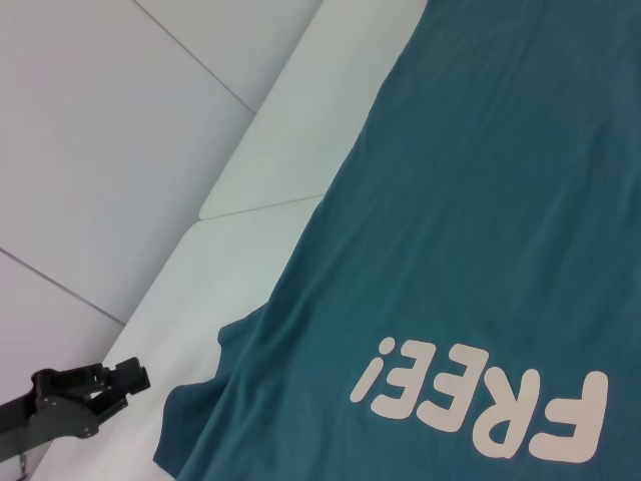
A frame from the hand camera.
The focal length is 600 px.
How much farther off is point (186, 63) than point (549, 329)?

The range offset of point (186, 63) beyond point (549, 329) is 59.9 centimetres.

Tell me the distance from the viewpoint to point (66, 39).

In camera coordinates, point (66, 39) has a depth of 81.9 centimetres.

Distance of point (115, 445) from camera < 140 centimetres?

yes

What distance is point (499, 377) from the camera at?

Looking through the camera, point (499, 377) is about 33.9 centimetres away.

